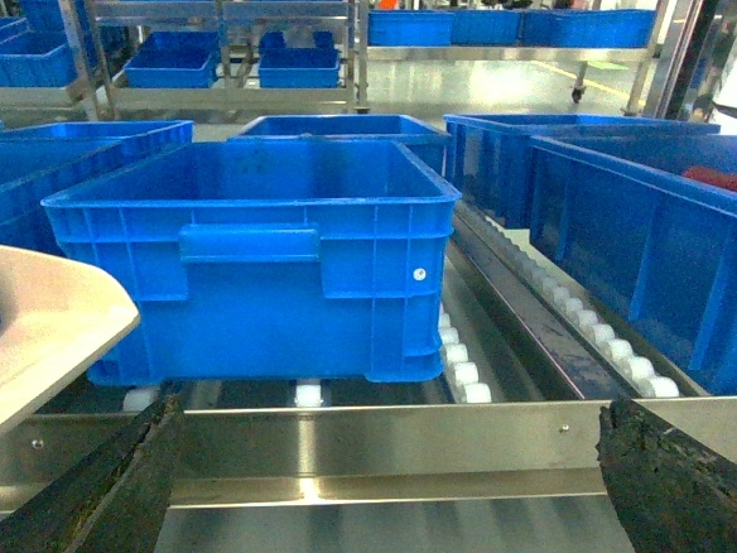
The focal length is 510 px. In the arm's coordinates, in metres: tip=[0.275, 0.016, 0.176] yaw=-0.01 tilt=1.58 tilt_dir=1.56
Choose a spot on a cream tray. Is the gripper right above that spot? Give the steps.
Cream tray: at (18, 335)
Going straight down, the gripper lands: below the picture
Error right in the picture ≈ -0.211 m
Error up in the picture ≈ 0.175 m
Picture right, in the arm's axes = (cos(yaw), sin(yaw)) = (cos(-0.01), sin(-0.01)) = (1.000, -0.010)
Picture up, in the arm's axes = (-sin(yaw), cos(yaw)) = (0.010, 1.000)
Move = error right × picture right + error up × picture up = -0.211 × (1.000, -0.010) + 0.175 × (0.010, 1.000) = (-0.209, 0.177) m
Target = tip + move = (0.275, 0.016) + (-0.209, 0.177) = (0.066, 0.193) m
Length of the move = √((-0.209)² + 0.177²) = 0.274 m
Lined up (within 0.02 m)? 0.274 ≥ 0.02, so no
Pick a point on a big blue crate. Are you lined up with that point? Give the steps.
Big blue crate: at (259, 258)
Going straight down, the gripper lands: below the picture
Error right in the picture ≈ -0.077 m
Error up in the picture ≈ 0.268 m
Picture right, in the arm's axes = (cos(yaw), sin(yaw)) = (cos(-0.01), sin(-0.01)) = (1.000, -0.010)
Picture up, in the arm's axes = (-sin(yaw), cos(yaw)) = (0.010, 1.000)
Move = error right × picture right + error up × picture up = -0.077 × (1.000, -0.010) + 0.268 × (0.010, 1.000) = (-0.074, 0.269) m
Target = tip + move = (0.275, 0.016) + (-0.074, 0.269) = (0.201, 0.285) m
Length of the move = √((-0.074)² + 0.269²) = 0.279 m
Lined up (within 0.02 m)? 0.279 ≥ 0.02, so no
